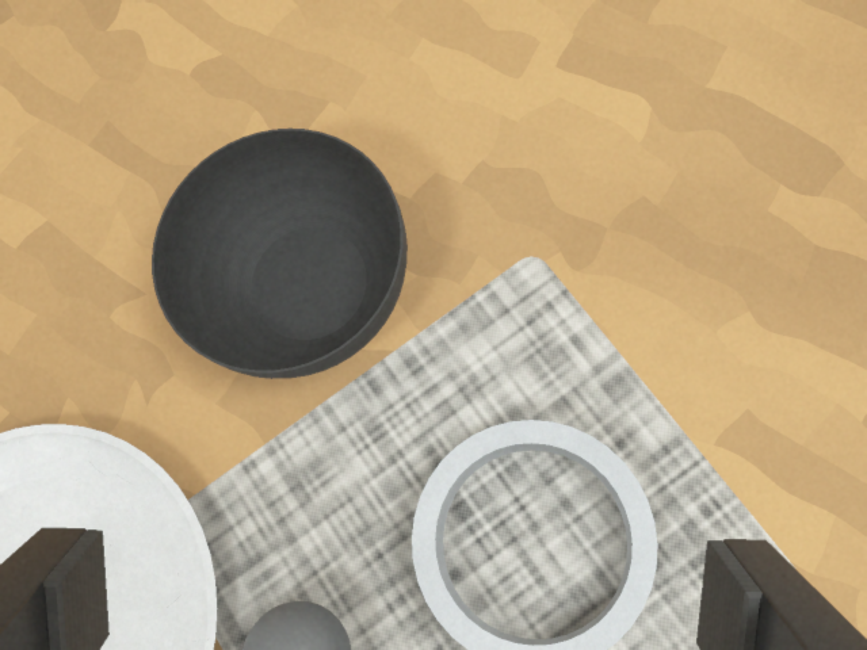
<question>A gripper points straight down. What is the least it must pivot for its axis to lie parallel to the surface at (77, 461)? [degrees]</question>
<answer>About 69°</answer>
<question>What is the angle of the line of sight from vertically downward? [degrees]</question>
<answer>About 17°</answer>
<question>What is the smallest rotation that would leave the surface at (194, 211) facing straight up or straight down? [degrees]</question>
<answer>About 78°</answer>
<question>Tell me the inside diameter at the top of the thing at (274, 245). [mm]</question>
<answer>About 105 millimeters</answer>
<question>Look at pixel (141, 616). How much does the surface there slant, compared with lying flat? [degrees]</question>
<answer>About 0°</answer>
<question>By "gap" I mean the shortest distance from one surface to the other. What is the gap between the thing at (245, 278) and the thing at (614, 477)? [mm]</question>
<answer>About 56 millimeters</answer>
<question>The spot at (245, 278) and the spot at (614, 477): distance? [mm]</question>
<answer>About 190 millimeters</answer>
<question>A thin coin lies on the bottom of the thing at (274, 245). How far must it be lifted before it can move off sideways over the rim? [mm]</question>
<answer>About 49 millimeters</answer>
